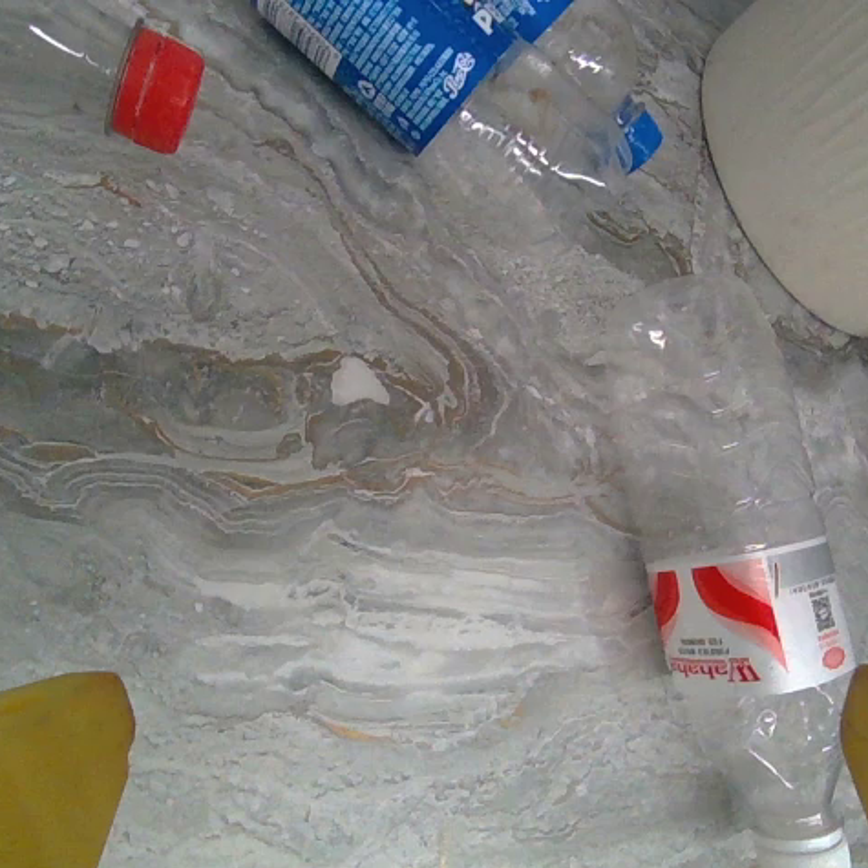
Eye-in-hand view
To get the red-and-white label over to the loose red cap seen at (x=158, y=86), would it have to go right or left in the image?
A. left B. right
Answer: A. left
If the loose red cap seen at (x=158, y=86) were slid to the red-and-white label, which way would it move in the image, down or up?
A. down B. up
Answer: A. down
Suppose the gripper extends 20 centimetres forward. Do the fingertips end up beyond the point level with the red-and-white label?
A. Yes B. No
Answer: A. Yes
